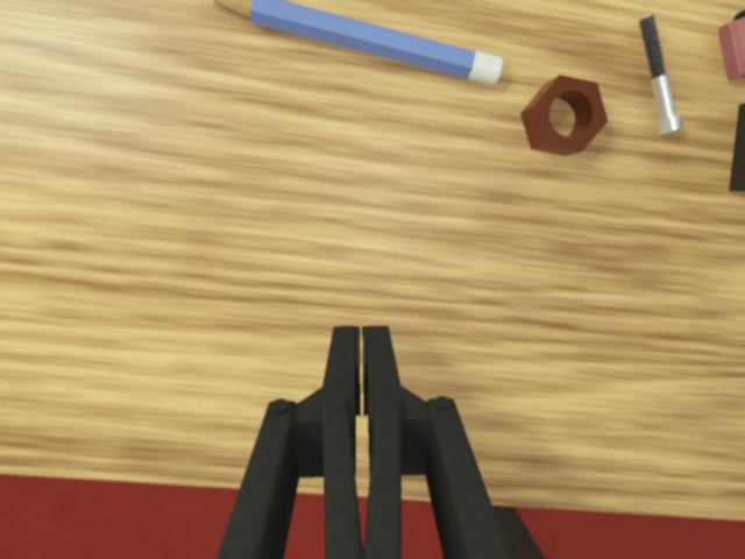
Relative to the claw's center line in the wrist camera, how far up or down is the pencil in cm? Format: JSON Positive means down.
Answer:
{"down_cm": -9.8}
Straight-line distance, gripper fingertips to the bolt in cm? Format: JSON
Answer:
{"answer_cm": 15.6}
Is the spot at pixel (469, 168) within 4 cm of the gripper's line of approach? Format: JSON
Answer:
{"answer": false}
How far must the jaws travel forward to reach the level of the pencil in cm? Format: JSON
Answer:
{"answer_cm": 5.7}
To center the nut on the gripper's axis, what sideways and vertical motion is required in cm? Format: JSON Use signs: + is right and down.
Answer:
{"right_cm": 8.7, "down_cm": -7.4}
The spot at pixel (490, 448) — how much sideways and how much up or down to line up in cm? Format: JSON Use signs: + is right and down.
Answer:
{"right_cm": 5.6, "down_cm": 6.1}
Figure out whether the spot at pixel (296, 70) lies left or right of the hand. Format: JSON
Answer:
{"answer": "left"}
